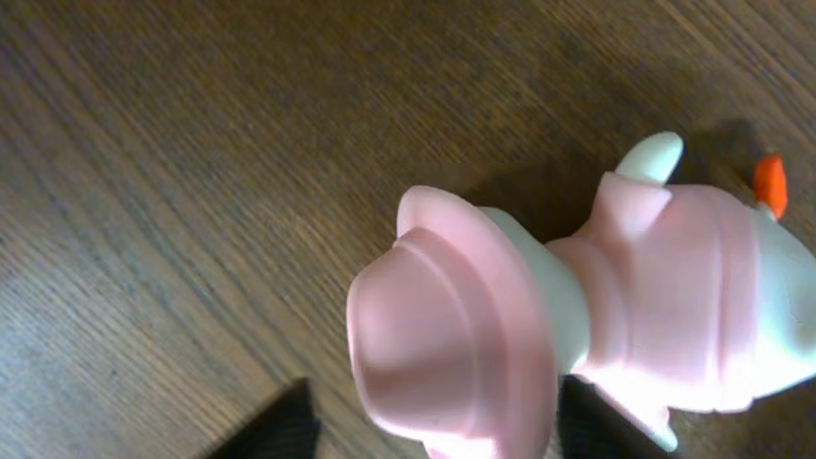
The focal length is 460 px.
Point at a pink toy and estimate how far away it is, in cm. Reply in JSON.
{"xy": [675, 305], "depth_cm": 9.3}
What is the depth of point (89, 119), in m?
0.138
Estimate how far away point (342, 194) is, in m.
0.139
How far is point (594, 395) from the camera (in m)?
0.081
